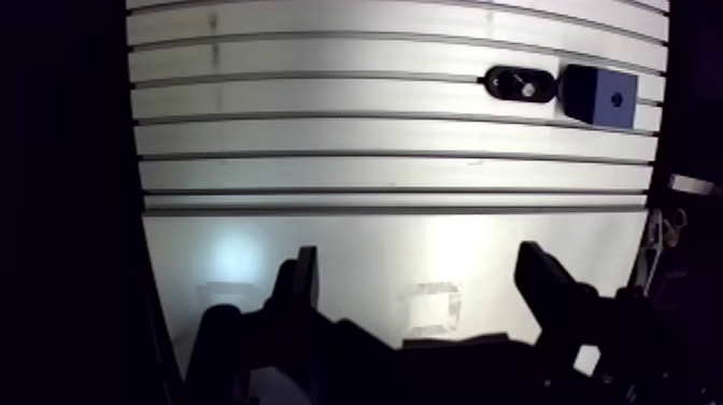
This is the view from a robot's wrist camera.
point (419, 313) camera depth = 60.5 cm
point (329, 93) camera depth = 49.3 cm
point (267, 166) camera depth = 52.3 cm
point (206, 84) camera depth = 48.1 cm
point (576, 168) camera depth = 54.1 cm
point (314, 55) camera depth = 47.5 cm
